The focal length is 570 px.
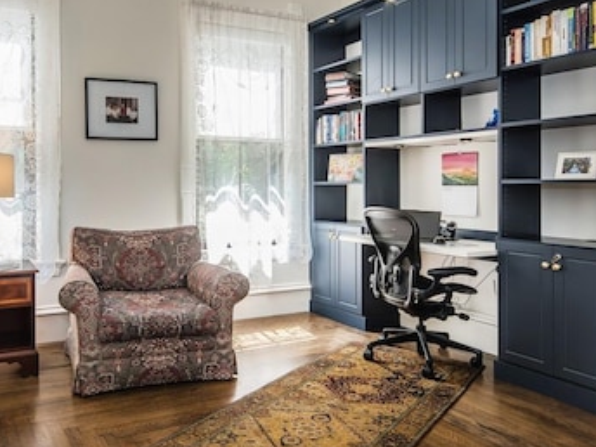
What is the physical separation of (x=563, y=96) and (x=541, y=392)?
165 cm

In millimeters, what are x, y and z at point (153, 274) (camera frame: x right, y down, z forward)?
(-934, 327, 3642)

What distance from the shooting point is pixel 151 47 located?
4.07 m

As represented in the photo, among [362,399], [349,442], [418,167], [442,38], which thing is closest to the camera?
[349,442]

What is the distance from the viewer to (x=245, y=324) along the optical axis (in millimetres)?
4567

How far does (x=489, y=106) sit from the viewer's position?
3.97 metres

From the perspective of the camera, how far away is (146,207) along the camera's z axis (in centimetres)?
415

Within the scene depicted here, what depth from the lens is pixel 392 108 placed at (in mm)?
4578

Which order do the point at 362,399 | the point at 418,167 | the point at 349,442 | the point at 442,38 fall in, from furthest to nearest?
the point at 418,167
the point at 442,38
the point at 362,399
the point at 349,442

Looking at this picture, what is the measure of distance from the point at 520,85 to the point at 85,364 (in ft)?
9.56

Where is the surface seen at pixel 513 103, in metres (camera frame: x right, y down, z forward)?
(1.23, -0.71, 3.53)

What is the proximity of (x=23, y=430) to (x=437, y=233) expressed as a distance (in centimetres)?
279

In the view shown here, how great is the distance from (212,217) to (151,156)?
66cm

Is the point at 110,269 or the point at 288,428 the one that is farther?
the point at 110,269

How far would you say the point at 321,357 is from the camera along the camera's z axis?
3820 mm

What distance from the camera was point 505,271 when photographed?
11.6ft

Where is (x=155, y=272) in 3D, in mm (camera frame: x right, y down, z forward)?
(-924, 316, 3648)

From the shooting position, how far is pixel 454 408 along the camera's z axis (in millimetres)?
3129

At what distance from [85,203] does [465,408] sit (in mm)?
2632

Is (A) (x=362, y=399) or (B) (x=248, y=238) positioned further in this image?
(B) (x=248, y=238)

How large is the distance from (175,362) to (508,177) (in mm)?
2163

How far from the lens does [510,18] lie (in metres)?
3.50

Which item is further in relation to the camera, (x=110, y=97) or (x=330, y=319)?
(x=330, y=319)
